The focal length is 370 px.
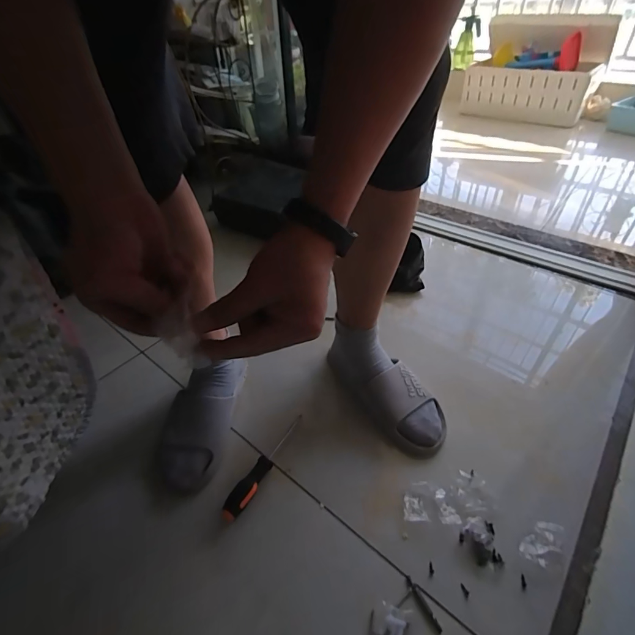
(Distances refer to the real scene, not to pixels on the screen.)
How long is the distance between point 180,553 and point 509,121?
231.9 cm

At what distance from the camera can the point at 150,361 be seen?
2.652ft

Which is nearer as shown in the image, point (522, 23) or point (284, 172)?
point (284, 172)

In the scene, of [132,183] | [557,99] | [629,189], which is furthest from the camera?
[629,189]

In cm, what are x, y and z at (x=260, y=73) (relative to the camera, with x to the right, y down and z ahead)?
(-22.5, -97.0, 148.1)

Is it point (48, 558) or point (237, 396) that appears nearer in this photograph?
point (48, 558)

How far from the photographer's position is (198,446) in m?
0.586

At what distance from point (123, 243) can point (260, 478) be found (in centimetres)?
42.2

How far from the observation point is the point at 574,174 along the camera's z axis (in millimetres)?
2274

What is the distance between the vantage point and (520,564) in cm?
48.6

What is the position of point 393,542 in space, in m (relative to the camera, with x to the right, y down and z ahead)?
(0.104, 0.308, 0.510)

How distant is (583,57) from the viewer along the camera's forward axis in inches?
72.51

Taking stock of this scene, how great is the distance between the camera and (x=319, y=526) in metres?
0.537

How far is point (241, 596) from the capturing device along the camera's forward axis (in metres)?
0.490

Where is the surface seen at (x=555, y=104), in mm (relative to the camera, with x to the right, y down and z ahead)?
(1180, -1056, 1847)

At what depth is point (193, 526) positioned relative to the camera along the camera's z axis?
51.8 cm

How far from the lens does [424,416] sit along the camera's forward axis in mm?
614

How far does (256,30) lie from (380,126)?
4.980ft

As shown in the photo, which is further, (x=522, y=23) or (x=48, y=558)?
(x=522, y=23)

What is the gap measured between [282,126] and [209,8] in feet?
1.355

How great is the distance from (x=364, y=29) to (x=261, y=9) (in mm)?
1639

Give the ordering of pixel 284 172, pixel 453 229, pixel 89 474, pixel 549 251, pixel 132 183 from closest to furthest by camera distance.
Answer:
pixel 132 183
pixel 89 474
pixel 549 251
pixel 453 229
pixel 284 172

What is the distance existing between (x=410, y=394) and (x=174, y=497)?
1.299ft
